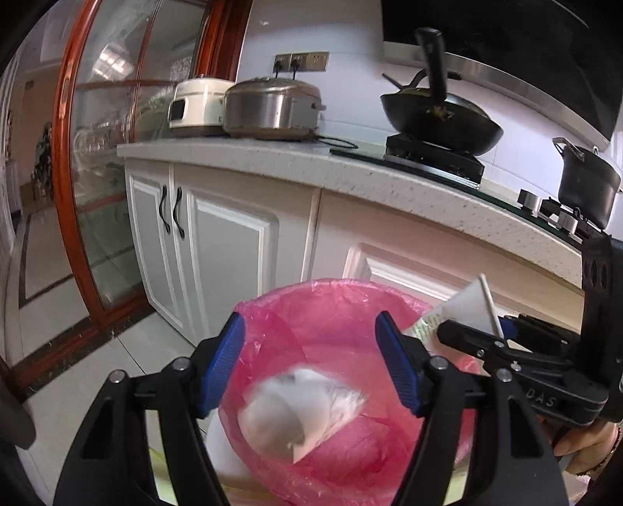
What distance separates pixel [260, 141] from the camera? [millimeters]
583mm
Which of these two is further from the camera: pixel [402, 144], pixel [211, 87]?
pixel [211, 87]
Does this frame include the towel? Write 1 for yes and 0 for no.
0
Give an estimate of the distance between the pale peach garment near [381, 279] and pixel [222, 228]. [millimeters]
There isn't a pale peach garment in this view.
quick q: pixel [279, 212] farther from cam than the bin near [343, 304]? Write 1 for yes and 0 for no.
1
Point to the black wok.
[440, 120]
